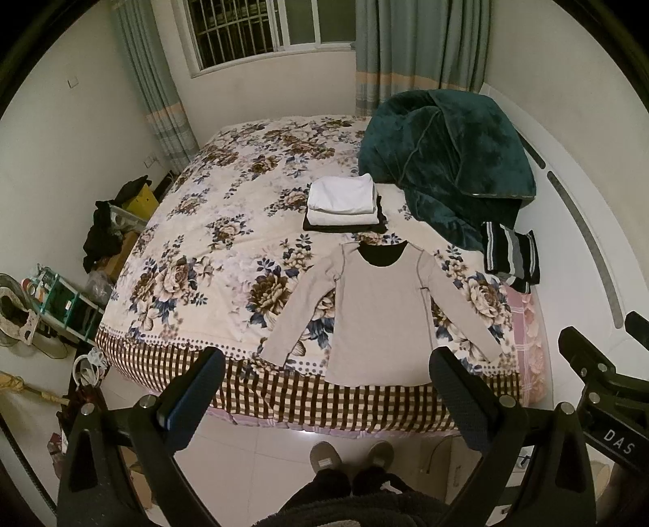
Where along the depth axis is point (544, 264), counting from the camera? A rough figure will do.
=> 70 cm
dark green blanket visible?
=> yes
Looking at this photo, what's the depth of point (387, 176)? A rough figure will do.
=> 101 cm
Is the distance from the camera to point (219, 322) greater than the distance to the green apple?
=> no green apple in this image
